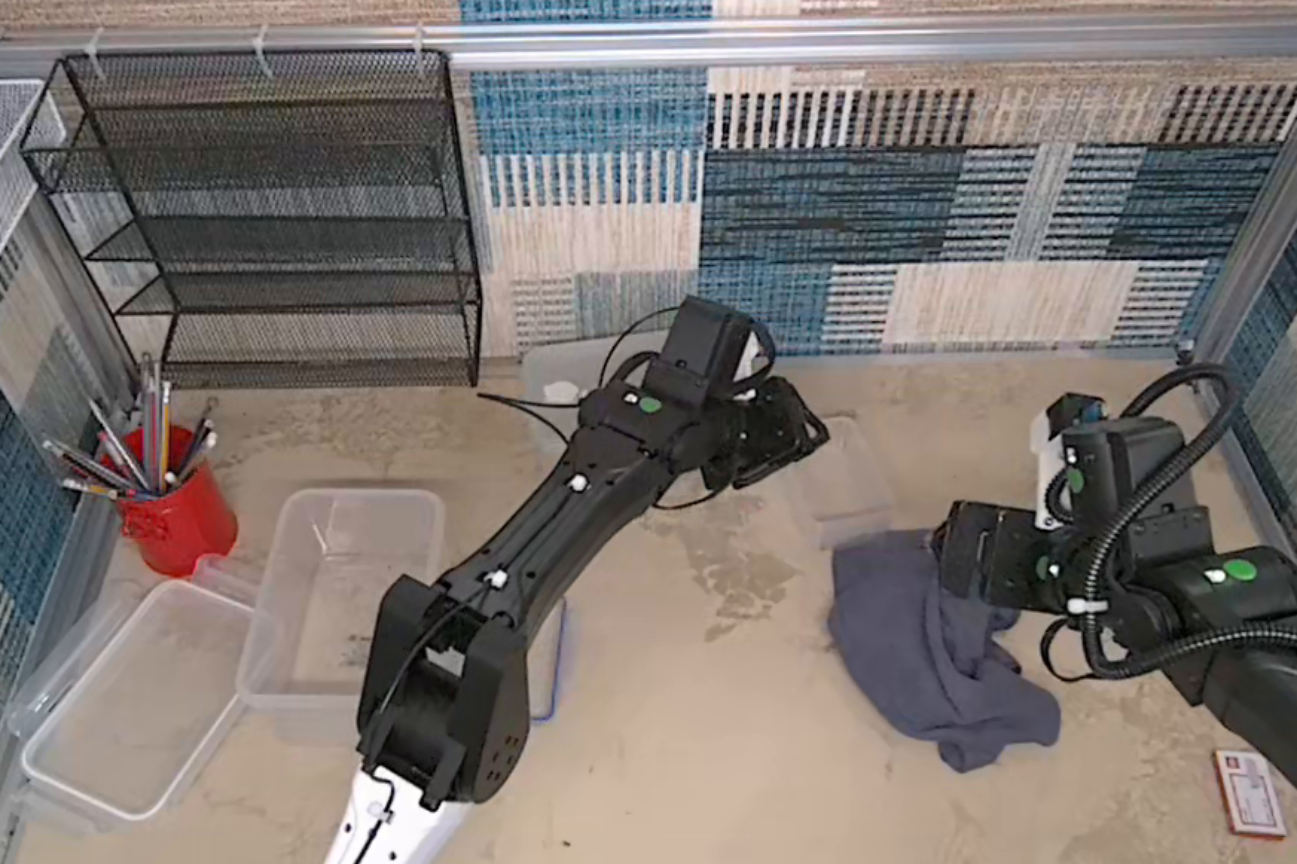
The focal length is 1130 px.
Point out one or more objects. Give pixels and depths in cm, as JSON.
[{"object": "red pen cup", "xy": [177, 524], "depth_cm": 100.5}, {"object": "black mesh shelf rack", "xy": [269, 235], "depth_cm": 113.7}]
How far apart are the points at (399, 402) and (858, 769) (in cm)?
61.4
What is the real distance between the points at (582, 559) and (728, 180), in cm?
51.8
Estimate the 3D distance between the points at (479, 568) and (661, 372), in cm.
23.0
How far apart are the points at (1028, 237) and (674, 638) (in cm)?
55.5
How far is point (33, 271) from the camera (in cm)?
109.7
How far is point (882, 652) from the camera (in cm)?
98.2
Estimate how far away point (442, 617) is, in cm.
68.5
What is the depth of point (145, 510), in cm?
97.7
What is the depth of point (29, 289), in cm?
109.2
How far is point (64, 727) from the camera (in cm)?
96.7
